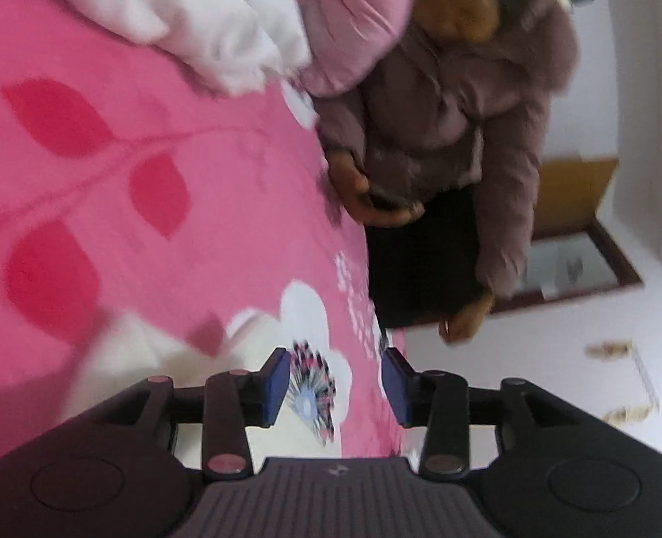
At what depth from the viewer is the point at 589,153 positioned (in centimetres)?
208.0

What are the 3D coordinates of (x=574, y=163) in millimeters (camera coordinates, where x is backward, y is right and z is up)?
(-1860, 1514, 661)

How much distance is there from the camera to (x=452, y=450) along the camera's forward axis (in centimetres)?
6.4

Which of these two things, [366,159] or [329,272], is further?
[366,159]

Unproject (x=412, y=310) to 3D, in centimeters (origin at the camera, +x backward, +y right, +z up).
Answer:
(-73.9, 16.7, -8.4)

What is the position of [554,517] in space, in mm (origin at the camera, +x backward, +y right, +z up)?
(-40, 35, -39)

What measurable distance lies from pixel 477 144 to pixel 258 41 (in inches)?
21.14

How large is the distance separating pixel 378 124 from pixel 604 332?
190.7cm

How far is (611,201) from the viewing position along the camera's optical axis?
7.322 ft

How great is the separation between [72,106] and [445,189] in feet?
2.33

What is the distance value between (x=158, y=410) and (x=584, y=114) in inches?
110.41

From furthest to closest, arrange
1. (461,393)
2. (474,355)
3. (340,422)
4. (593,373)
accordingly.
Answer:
(474,355) → (593,373) → (340,422) → (461,393)

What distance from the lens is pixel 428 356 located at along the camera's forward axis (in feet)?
6.51

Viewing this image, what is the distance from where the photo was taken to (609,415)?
128.8cm

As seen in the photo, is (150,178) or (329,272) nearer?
(150,178)

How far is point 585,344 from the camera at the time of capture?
64.90 inches

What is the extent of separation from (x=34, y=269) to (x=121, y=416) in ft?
0.23

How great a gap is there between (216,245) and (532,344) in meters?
2.01

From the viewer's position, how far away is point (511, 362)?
1761 millimetres

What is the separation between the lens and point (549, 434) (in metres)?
0.06

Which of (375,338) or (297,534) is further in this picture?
(375,338)

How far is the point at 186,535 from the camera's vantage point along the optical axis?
0.04 m

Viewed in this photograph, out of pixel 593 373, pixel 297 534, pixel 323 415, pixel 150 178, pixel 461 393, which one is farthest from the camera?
pixel 593 373
